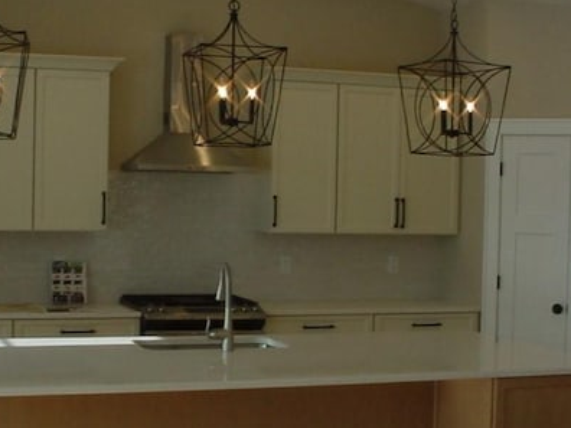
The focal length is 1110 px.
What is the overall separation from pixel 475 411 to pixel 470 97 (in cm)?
307

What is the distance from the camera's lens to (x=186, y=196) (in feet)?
23.2

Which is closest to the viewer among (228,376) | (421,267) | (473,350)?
(228,376)

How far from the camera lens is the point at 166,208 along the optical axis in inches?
277

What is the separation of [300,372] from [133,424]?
75 cm

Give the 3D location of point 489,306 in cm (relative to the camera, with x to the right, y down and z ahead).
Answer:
(129, 59, 712)

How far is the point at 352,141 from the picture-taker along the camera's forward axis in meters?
7.10

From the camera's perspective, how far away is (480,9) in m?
7.08

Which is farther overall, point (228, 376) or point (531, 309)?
point (531, 309)

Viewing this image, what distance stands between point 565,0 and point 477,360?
9.93 ft

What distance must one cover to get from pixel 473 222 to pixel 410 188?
0.46 m

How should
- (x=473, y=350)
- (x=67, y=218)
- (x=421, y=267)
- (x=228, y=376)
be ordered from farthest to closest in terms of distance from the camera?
(x=421, y=267), (x=67, y=218), (x=473, y=350), (x=228, y=376)

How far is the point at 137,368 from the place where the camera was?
4162 millimetres

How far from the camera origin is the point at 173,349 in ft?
15.6

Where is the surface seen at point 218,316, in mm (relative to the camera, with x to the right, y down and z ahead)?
(-388, 593, 6438)

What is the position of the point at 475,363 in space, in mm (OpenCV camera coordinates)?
(774, 613, 4574)

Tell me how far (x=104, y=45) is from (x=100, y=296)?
1555 mm

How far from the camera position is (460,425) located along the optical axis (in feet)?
15.6

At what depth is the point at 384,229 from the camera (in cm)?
717

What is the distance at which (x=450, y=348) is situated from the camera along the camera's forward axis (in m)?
4.96

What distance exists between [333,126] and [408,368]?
2.94 meters

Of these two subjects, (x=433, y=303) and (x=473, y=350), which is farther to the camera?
(x=433, y=303)
